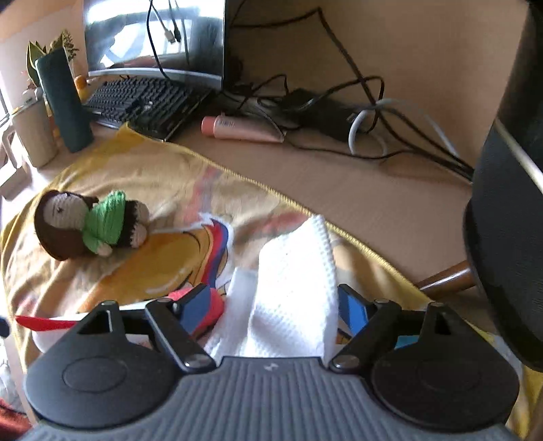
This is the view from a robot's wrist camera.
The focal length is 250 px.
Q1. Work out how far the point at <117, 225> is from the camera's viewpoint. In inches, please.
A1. It's 7.7in away.

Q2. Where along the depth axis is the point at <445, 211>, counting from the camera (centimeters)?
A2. About 24.2cm from the camera.

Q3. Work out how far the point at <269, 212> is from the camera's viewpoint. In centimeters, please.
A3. 24.1cm.

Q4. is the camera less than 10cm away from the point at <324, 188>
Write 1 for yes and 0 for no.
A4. 0

